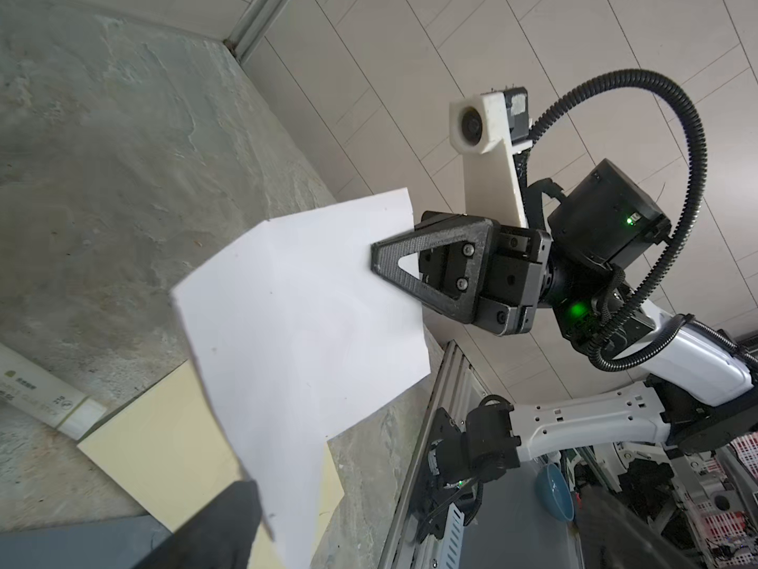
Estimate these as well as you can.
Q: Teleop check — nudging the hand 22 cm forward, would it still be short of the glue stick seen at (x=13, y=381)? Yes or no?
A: no
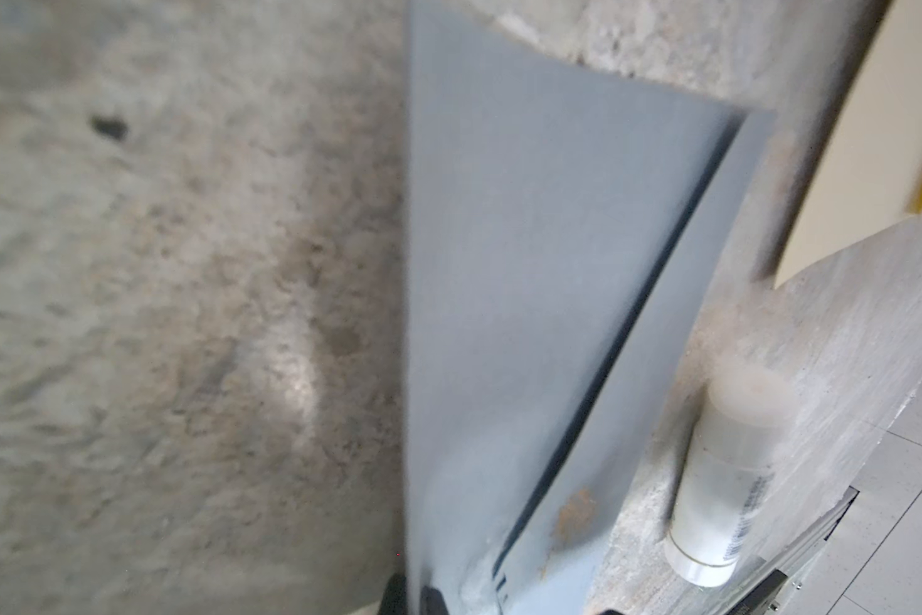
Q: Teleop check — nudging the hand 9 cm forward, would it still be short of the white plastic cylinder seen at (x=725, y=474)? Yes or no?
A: no
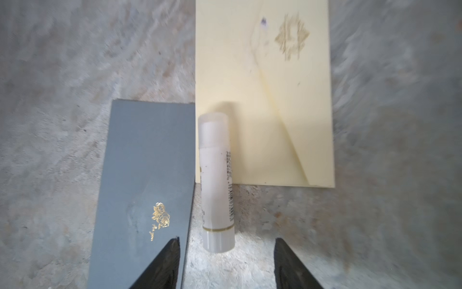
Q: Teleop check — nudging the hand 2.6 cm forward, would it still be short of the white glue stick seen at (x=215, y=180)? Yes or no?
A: yes
